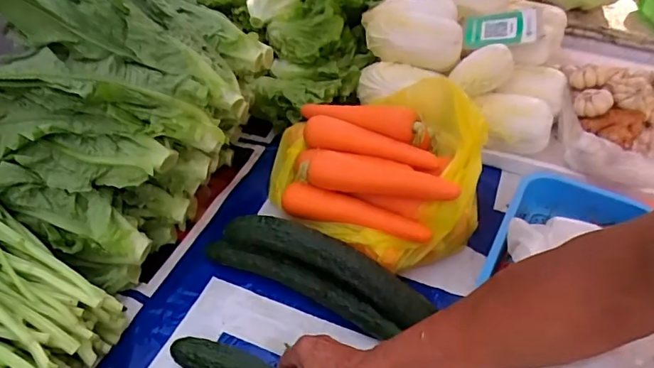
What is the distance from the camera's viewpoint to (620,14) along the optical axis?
1187 millimetres

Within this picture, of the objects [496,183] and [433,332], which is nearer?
[433,332]

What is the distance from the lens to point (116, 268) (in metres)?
0.620

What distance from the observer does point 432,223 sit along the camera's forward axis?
64.7 cm

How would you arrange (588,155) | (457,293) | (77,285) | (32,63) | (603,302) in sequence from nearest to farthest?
(603,302)
(77,285)
(32,63)
(457,293)
(588,155)

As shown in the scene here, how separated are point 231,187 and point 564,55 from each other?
78.6cm

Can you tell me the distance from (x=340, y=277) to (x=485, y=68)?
0.458 metres

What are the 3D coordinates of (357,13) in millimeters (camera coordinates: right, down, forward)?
(60, -339, 964)

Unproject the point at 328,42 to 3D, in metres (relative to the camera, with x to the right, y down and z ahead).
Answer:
(0.003, -0.259, 0.888)

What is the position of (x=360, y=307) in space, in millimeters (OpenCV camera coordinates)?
(42, 154, 601)

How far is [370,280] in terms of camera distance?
1.926 ft

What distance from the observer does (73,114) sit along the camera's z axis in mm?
579

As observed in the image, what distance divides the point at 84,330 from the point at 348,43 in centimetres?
67.1

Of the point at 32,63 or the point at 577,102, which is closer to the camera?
the point at 32,63

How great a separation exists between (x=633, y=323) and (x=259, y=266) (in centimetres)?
43.5

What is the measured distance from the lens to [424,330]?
416 millimetres

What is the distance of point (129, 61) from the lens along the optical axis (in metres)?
0.611

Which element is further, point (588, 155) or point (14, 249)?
point (588, 155)

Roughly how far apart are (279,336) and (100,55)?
1.366 feet

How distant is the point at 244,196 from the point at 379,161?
0.231 metres

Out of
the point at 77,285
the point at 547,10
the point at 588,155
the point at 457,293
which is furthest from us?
the point at 547,10

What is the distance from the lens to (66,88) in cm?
56.4

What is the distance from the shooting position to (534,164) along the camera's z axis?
2.682ft
